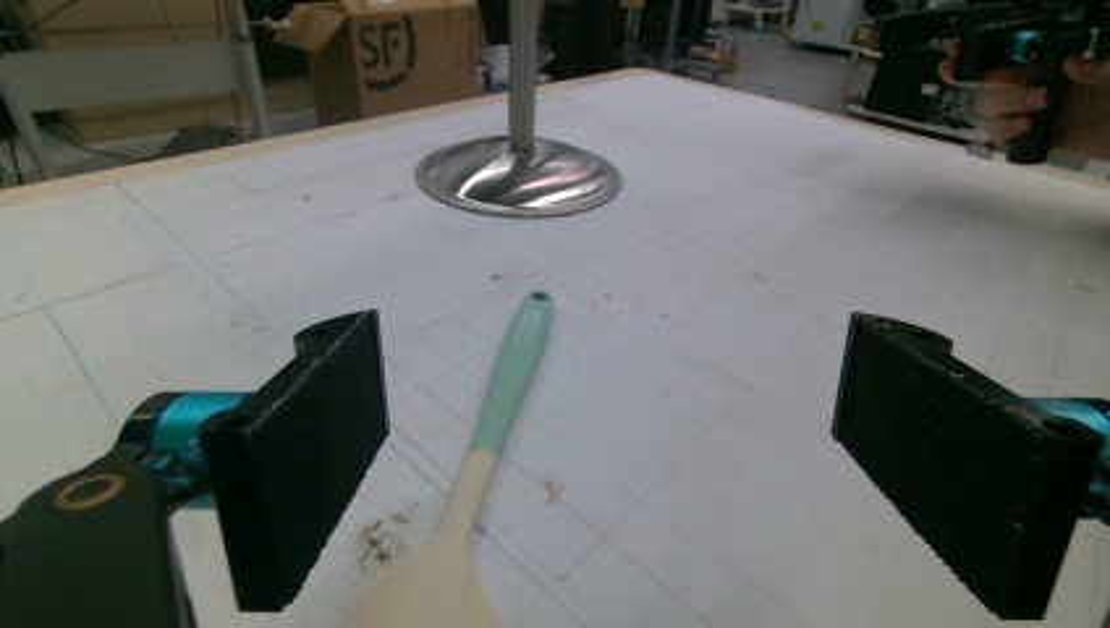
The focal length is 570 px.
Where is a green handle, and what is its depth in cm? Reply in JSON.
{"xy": [524, 336], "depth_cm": 25.2}
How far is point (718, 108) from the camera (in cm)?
62.7
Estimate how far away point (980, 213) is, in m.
0.43
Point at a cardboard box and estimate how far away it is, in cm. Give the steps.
Location: (391, 48)
Endpoints: (310, 65), (477, 47)
Size in pixels = √((477 - 310)² + (65 - 47)²) = 168 px
Real size ≈ 57.2 cm
Depth = focal length × real size / size in pixels = 570 × 57.2 / 168 = 194.1 cm
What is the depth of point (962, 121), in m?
2.79
